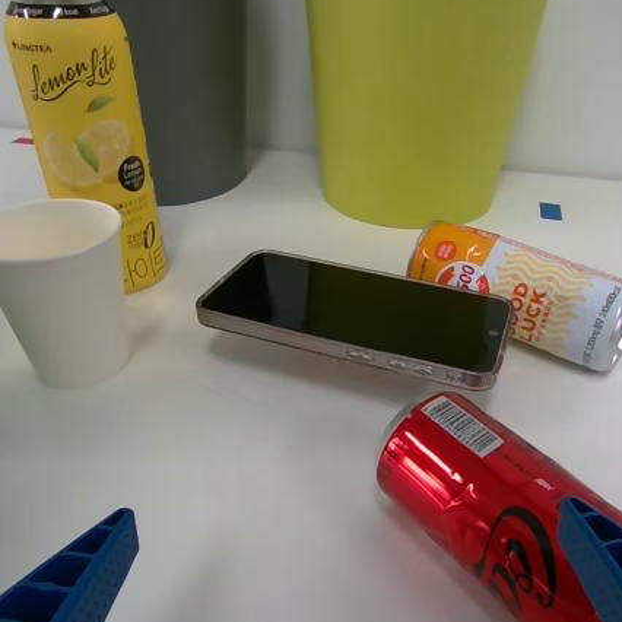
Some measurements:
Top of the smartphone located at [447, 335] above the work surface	4.0cm
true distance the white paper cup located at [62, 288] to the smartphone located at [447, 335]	18.6cm
